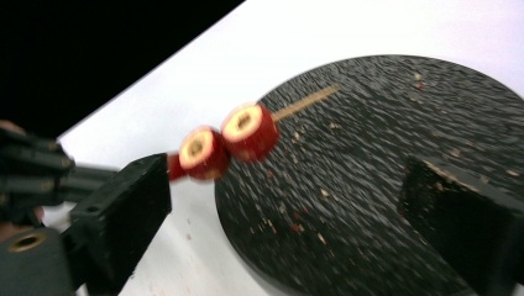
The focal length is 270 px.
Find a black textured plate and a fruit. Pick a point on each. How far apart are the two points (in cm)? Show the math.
Black textured plate: at (316, 231), depth ~ 16.8 cm
Fruit: at (204, 156), depth ~ 14.4 cm
Offset across the image ~ 8.1 cm
Depth offset = 16.8 - 14.4 = 2.4 cm
Straight-line distance = sqrt(offset across the image**2 + depth offset**2) = sqrt(8.1**2 + 2.4**2) = 8.4 cm
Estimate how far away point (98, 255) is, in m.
0.063
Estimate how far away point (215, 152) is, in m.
0.145
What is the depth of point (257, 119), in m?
0.144
